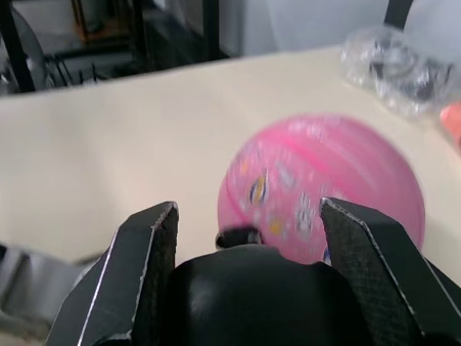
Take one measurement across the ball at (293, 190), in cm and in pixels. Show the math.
True span ≈ 15.5 cm
Endpoints: (218, 202), (412, 173)
Apparent span = sqrt((412 - 218)^2 + (202 - 173)^2) = 196 px
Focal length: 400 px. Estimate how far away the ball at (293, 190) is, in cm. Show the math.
Depth = focal length * true span / apparent span = 400 * 15.5 / 196 = 31.6 cm
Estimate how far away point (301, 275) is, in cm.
8.2
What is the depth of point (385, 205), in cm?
28.1
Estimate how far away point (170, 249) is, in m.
0.089
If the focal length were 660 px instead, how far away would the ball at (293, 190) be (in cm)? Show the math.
Depth = focal length * true span / apparent span = 660 * 15.5 / 196 = 52.2 cm
